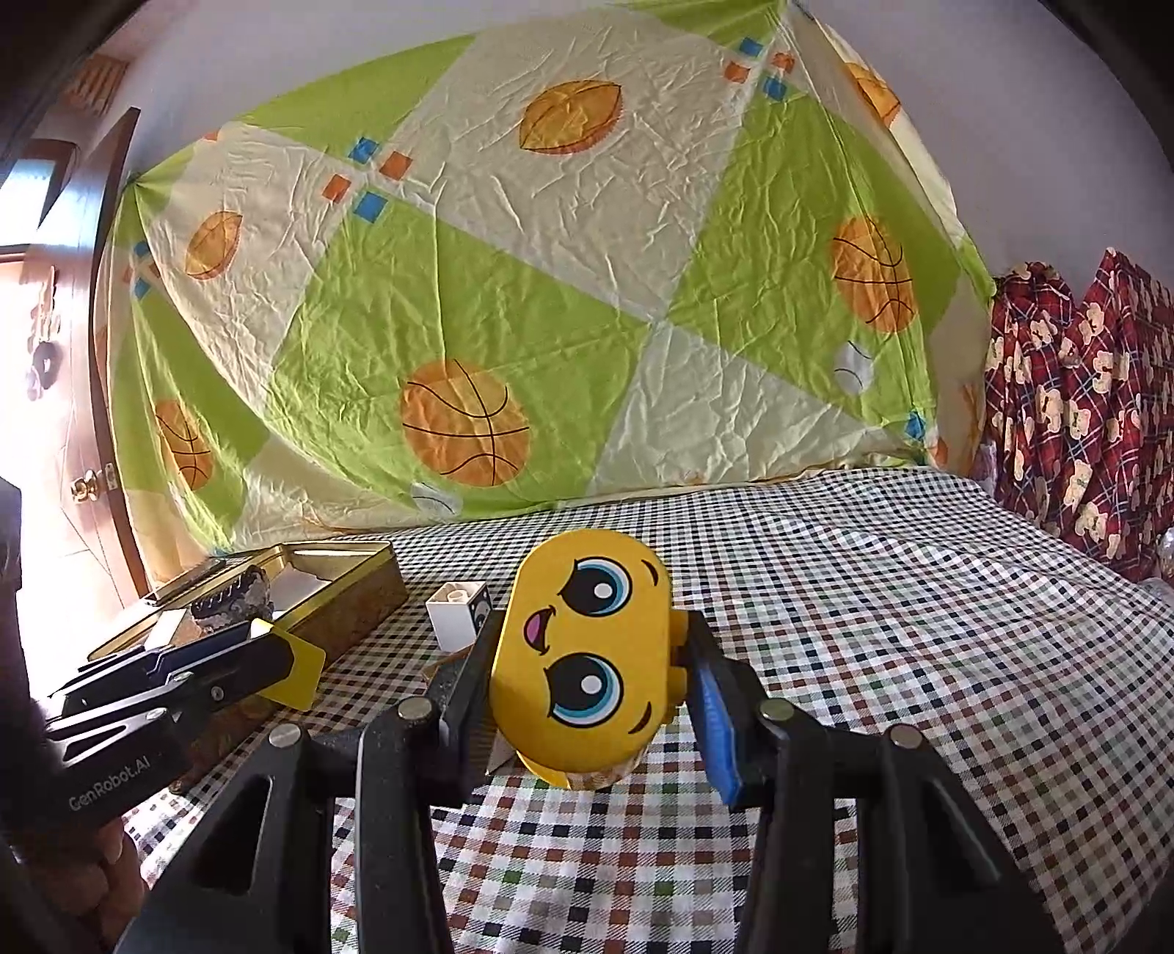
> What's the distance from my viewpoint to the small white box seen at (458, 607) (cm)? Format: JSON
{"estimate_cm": 26.5}
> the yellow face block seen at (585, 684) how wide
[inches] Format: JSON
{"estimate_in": 1.6}
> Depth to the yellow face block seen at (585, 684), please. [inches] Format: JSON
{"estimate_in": 3.5}
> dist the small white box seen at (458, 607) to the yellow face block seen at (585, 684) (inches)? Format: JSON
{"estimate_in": 7.7}
